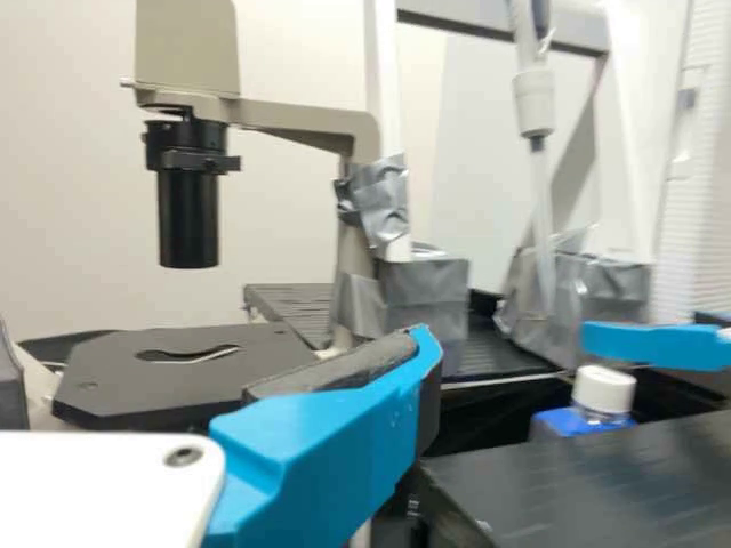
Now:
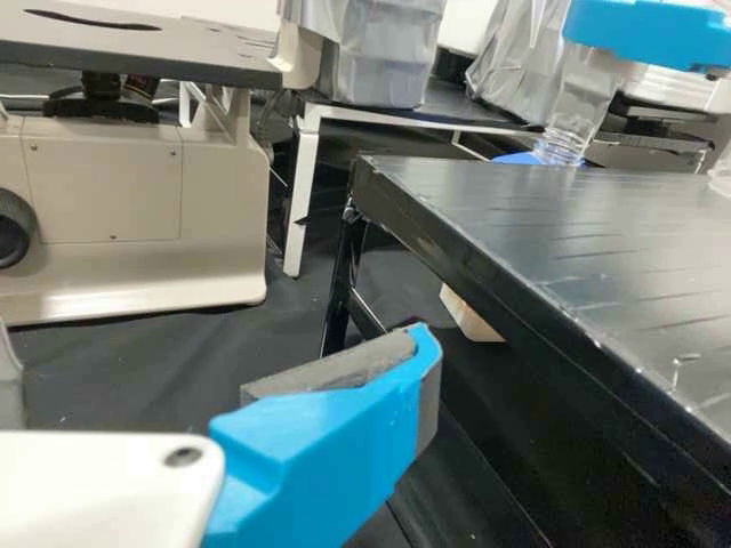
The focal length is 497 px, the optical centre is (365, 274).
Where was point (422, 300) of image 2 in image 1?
out of view
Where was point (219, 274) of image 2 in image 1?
out of view
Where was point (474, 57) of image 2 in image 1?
[500, 297]
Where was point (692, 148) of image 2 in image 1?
out of view
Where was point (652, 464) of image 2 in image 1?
out of view
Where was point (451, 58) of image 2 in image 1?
[479, 298]
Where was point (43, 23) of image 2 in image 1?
[153, 373]
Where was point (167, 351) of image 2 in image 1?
out of view
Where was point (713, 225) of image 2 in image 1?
out of view
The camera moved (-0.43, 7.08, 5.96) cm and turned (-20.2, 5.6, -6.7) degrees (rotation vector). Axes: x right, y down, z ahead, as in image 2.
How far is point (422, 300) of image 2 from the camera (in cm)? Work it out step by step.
Same point in image 1: out of view, so can't triangulate
Estimated depth ≈ 46.5 cm
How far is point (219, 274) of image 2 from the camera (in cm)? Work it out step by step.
Same point in image 1: out of view, so can't triangulate
Estimated depth ≈ 39.7 cm
